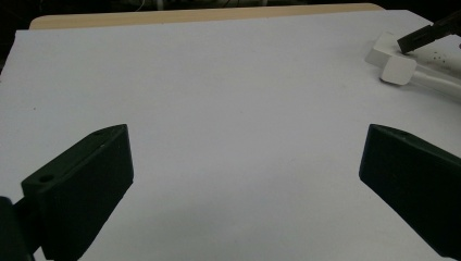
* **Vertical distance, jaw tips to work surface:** 107 millimetres
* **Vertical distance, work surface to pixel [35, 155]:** 0 millimetres
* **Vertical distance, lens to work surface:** 190 millimetres
